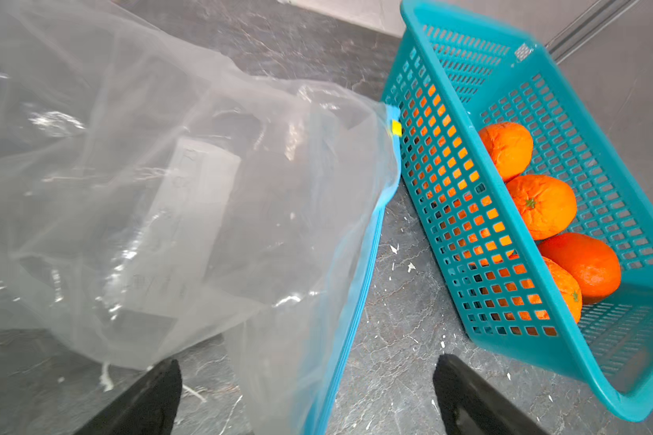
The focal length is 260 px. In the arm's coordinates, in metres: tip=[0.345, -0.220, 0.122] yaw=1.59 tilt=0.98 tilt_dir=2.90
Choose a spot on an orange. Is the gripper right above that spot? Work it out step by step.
Orange: at (583, 254)
Spot straight below the gripper: (254, 370)
Offset right in the picture ≈ 0.324 m
Offset up in the picture ≈ 0.098 m
Picture right, in the arm's axes = (cos(yaw), sin(yaw)) = (cos(1.59), sin(1.59)) = (-0.019, 1.000)
Picture up, in the arm's axes = (-sin(yaw), cos(yaw)) = (-1.000, -0.019)
Move = offset right × picture right + offset up × picture up = 0.324 × (-0.019, 1.000) + 0.098 × (-1.000, -0.019) = (-0.104, 0.322) m
Target = tip + move = (0.345, -0.220) + (-0.104, 0.322) = (0.241, 0.102) m
Length of the move = √((-0.104)² + 0.322²) = 0.338 m
Lined up (within 0.02 m)? 0.338 ≥ 0.02, so no
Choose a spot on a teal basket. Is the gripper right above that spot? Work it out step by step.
Teal basket: at (473, 74)
Spot straight below the gripper: (254, 370)
Offset right in the picture ≈ 0.253 m
Offset up in the picture ≈ 0.330 m
Picture right, in the arm's axes = (cos(yaw), sin(yaw)) = (cos(1.59), sin(1.59)) = (-0.019, 1.000)
Picture up, in the arm's axes = (-sin(yaw), cos(yaw)) = (-1.000, -0.019)
Move = offset right × picture right + offset up × picture up = 0.253 × (-0.019, 1.000) + 0.330 × (-1.000, -0.019) = (-0.335, 0.247) m
Target = tip + move = (0.345, -0.220) + (-0.335, 0.247) = (0.010, 0.027) m
Length of the move = √((-0.335)² + 0.247²) = 0.416 m
Lined up (within 0.02 m)? 0.416 ≥ 0.02, so no
